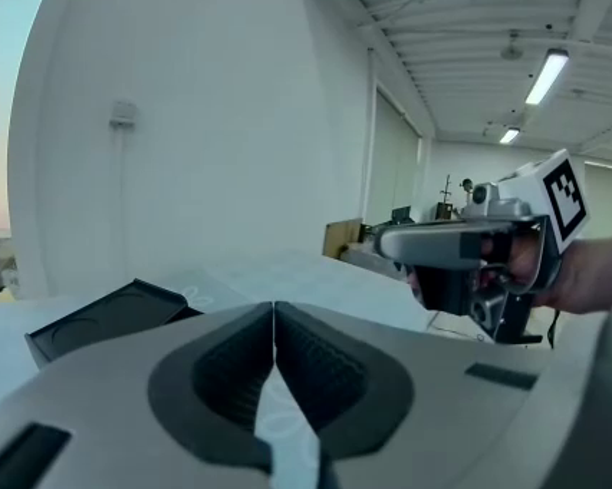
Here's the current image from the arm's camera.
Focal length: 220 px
The z-distance from the camera to the point at 92,171 is 45.4 cm.
Depth-wise, of the point at 463,93 and the point at 451,310, the nearer is the point at 451,310.
The estimated depth of the point at 144,141 from the camera is 55.1 cm.
From the viewpoint of this photo, the point at 180,25 is 45.4 cm away.
In the real scene, the point at 451,310 and the point at 180,25 are separated by 108.7 cm, point to point.
The Euclidean distance from the point at 92,171 to the point at 76,121 measures 16.9 cm.
The z-distance from the camera to the point at 76,121 is 35.7 cm.
